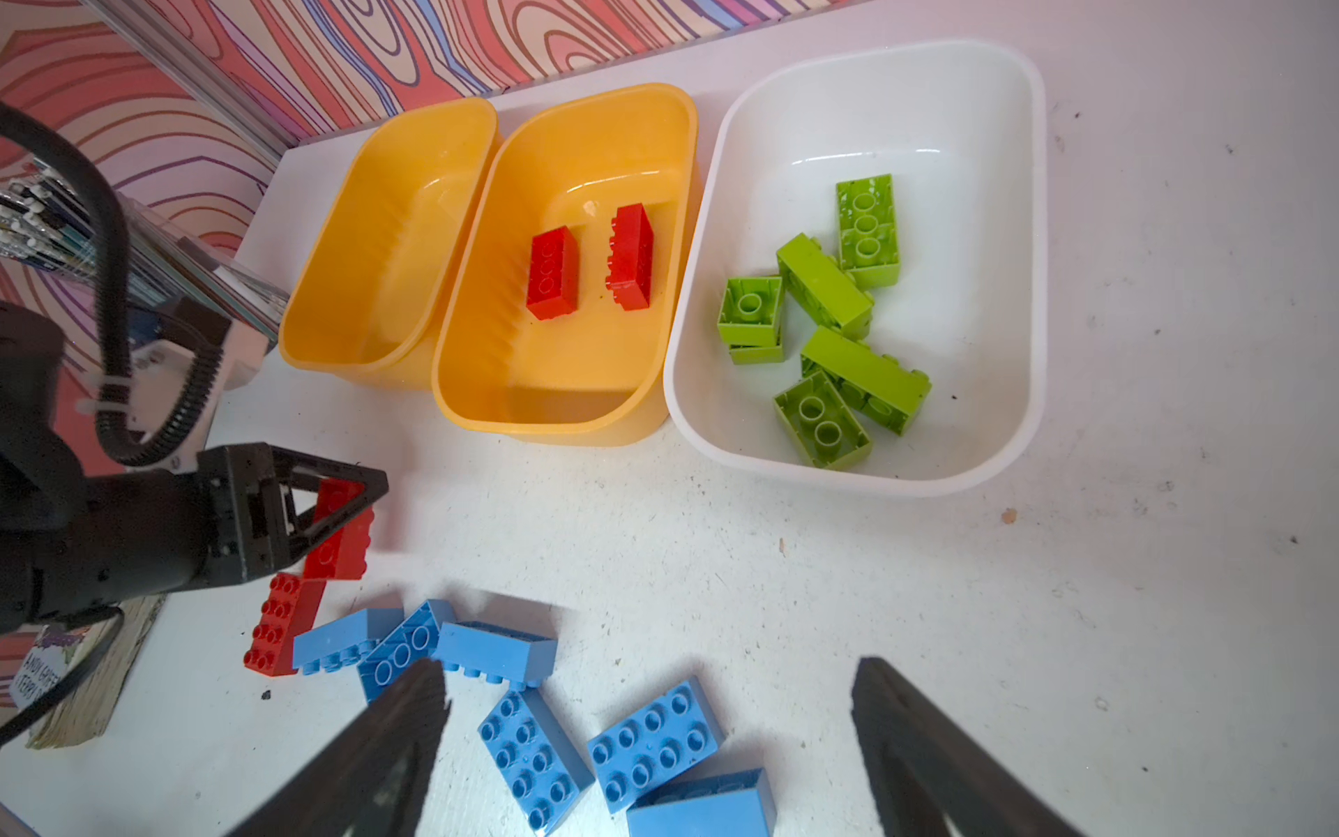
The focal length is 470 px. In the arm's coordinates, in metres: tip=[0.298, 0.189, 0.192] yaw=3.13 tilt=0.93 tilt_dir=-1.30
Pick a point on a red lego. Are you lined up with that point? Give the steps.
Red lego: pixel (555, 268)
Going straight down, the gripper lands at: (757, 653)
Offset right in the image ≈ -0.124 m
Offset up in the image ≈ 0.249 m
Image right, in the arm's axes = (cos(yaw), sin(yaw)) = (cos(3.13), sin(3.13)) = (-1.000, 0.012)
Image up, in the arm's axes = (-sin(yaw), cos(yaw)) = (-0.012, -1.000)
Move = offset right × image right + offset up × image up = -0.124 × (-1.000, 0.012) + 0.249 × (-0.012, -1.000) = (0.121, -0.250) m
New position = tip + move = (0.298, 0.189) + (0.121, -0.250) = (0.419, -0.061) m
Distance to move = √(0.121² + (-0.250)²) = 0.278 m
Lined up (within 0.02 m)? 0.278 ≥ 0.02, so no
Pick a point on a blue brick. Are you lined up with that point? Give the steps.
Blue brick: pixel (667, 736)
Going straight down, the gripper lands at: (757, 653)
Offset right in the image ≈ -0.047 m
Offset up in the image ≈ -0.035 m
Image right, in the arm's axes = (cos(yaw), sin(yaw)) = (cos(3.13), sin(3.13)) = (-1.000, 0.012)
Image up, in the arm's axes = (-sin(yaw), cos(yaw)) = (-0.012, -1.000)
Move = offset right × image right + offset up × image up = -0.047 × (-1.000, 0.012) + (-0.035) × (-0.012, -1.000) = (0.047, 0.034) m
New position = tip + move = (0.298, 0.189) + (0.047, 0.034) = (0.345, 0.223) m
Distance to move = √(0.047² + 0.034²) = 0.058 m
Lined up (within 0.02 m)? 0.058 ≥ 0.02, so no
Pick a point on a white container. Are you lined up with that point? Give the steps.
White container: pixel (932, 114)
Going straight down, the gripper lands at: (757, 653)
Offset right in the image ≈ 0.139 m
Offset up in the image ≈ 0.284 m
Image right, in the arm's axes = (cos(yaw), sin(yaw)) = (cos(3.13), sin(3.13)) = (-1.000, 0.012)
Image up, in the arm's axes = (-sin(yaw), cos(yaw)) = (-0.012, -1.000)
Move = offset right × image right + offset up × image up = 0.139 × (-1.000, 0.012) + 0.284 × (-0.012, -1.000) = (-0.142, -0.282) m
New position = tip + move = (0.298, 0.189) + (-0.142, -0.282) = (0.156, -0.093) m
Distance to move = √((-0.142)² + (-0.282)²) = 0.316 m
Lined up (within 0.02 m)? 0.316 ≥ 0.02, so no
